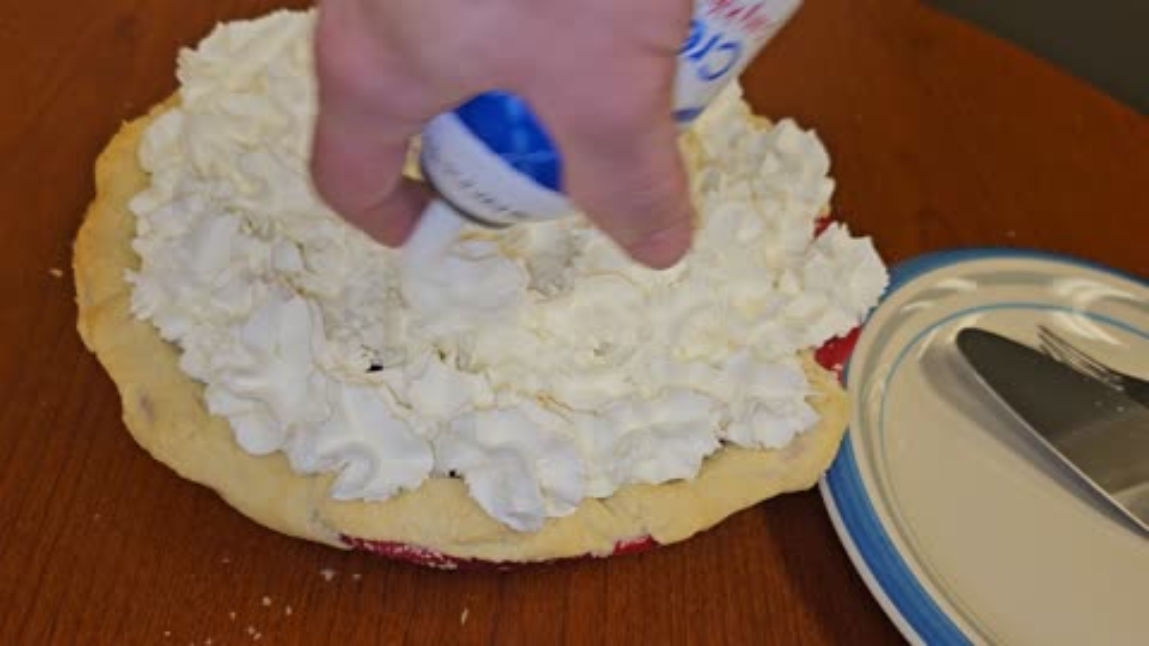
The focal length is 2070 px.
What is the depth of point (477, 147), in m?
0.53
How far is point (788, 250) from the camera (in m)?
0.71
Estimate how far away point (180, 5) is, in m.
0.84
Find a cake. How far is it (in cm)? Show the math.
Position in the image: (463, 343)
Endpoints: (75, 271), (843, 393)
Apparent size = √((843 − 75)² + (393 − 271)²) = 778 px
Actual size ≈ 24.5 cm
Depth = focal length × actual size ÷ apparent size = 2070 × 24.5 ÷ 778 = 65.2 cm
